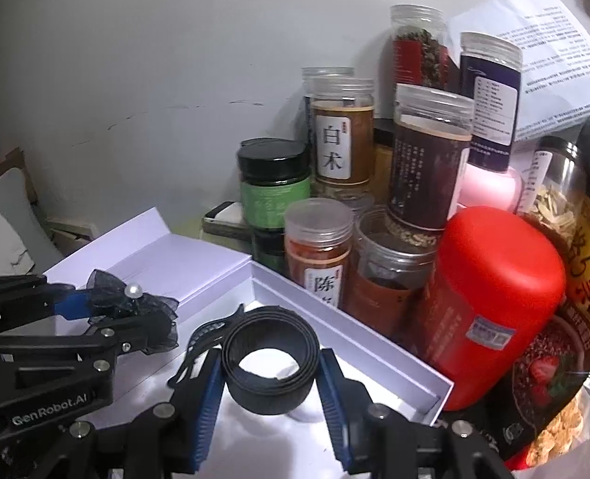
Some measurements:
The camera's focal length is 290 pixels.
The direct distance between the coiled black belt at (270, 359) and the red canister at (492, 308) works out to 0.197 m.
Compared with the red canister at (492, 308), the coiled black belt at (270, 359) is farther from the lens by 0.118 m.
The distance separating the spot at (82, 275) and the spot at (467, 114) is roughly 0.495 m.
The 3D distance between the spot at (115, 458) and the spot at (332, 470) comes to 0.179 m.
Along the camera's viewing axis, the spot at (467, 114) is 0.156 m out.
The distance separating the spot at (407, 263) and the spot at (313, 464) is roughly 0.172 m.
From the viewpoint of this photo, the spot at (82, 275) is 0.348 m away.
